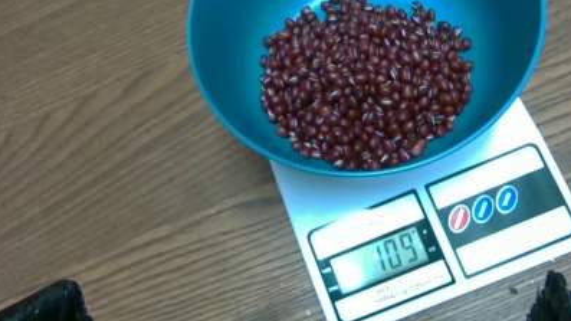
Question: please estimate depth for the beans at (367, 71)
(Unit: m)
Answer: 0.257 metres.

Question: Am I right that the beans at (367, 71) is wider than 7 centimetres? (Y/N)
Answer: Y.

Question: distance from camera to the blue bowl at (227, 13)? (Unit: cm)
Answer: 25.9 centimetres.

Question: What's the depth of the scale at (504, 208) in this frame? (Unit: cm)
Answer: 26.2 centimetres.

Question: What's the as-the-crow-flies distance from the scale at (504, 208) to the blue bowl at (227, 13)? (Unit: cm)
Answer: 18.9 centimetres.

